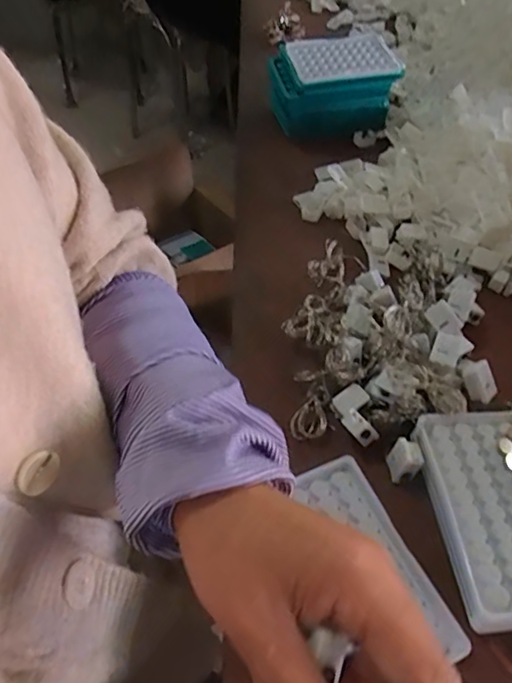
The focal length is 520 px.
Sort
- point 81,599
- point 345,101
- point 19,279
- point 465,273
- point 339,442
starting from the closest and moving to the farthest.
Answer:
point 19,279, point 81,599, point 339,442, point 465,273, point 345,101

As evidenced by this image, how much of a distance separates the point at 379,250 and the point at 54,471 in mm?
376

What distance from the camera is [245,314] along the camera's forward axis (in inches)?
18.12

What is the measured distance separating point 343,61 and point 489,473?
526 mm

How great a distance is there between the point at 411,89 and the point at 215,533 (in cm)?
75.0

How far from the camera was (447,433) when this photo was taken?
355 millimetres

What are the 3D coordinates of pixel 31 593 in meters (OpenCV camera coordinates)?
(-0.114, 0.128, 0.264)

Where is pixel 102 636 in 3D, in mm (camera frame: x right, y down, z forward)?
(-87, 168, 294)

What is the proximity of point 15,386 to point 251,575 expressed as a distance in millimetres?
135

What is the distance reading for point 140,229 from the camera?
396 millimetres

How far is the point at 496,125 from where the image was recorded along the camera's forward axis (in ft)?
1.789

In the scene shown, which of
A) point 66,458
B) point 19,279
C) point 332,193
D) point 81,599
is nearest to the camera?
point 19,279

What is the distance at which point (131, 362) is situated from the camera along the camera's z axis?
11.48 inches

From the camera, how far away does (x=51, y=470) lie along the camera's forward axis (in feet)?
0.839

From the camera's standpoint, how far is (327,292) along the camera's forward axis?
0.458 meters

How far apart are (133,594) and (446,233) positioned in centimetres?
41.9

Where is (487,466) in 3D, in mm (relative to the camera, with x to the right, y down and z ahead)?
(152, 82, 340)

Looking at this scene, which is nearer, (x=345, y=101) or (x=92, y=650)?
(x=92, y=650)

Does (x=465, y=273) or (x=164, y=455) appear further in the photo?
(x=465, y=273)

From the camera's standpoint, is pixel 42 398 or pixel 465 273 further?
pixel 465 273

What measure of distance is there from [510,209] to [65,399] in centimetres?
44.3

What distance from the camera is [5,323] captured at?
0.753ft

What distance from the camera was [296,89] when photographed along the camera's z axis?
0.626 m
